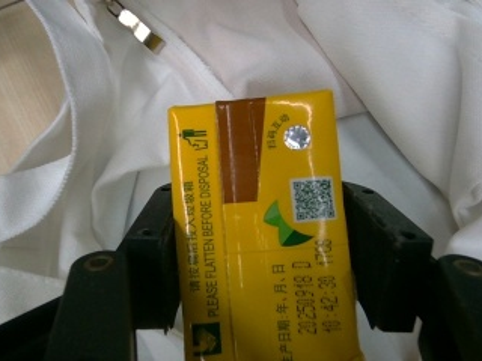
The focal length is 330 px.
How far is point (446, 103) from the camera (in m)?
0.16
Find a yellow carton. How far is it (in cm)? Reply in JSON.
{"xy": [261, 226], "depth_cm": 8.8}
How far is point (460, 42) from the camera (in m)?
0.15
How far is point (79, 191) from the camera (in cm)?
14.1
